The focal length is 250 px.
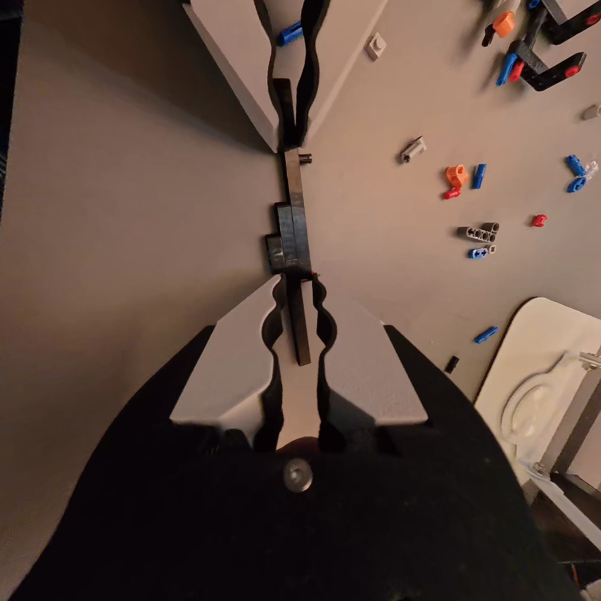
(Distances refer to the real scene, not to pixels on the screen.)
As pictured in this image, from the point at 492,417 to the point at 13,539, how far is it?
1.245 ft

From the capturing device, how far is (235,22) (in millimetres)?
77

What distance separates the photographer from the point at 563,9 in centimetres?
16.9

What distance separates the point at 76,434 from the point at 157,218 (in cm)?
12.7

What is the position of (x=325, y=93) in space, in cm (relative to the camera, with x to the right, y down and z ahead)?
(1.0, -8.3, 10.2)

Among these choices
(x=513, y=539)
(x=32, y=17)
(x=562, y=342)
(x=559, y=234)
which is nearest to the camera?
(x=513, y=539)

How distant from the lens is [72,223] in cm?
11.6

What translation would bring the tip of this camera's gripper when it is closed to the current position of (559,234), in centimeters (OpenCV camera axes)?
(23.3, -4.4, 7.5)

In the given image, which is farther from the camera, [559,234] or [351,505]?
[559,234]

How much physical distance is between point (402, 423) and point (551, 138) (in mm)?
266

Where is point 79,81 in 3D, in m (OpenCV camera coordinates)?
(-0.092, -0.091, 0.105)

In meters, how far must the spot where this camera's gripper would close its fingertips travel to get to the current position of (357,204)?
0.058

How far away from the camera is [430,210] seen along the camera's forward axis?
177mm

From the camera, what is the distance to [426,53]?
0.488 feet

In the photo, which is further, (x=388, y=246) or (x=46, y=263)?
(x=388, y=246)

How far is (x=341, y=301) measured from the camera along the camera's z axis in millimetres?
108

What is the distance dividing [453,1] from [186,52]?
15.6 centimetres

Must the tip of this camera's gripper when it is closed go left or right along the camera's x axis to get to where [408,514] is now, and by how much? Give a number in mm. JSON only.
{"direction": "right", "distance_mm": 19}

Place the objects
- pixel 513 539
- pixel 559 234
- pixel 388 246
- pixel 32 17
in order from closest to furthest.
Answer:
pixel 513 539, pixel 32 17, pixel 388 246, pixel 559 234

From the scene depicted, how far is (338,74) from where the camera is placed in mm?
96

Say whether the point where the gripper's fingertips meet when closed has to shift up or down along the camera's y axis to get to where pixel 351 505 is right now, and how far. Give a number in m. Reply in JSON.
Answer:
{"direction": "down", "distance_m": 0.052}

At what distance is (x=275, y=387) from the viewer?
73mm

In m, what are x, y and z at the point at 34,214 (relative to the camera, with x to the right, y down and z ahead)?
(-0.117, -0.038, 0.111)

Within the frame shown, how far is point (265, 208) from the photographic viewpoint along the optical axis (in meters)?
0.142

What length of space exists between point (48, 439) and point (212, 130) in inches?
7.24

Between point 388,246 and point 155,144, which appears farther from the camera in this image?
point 388,246

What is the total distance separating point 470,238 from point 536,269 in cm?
10.1
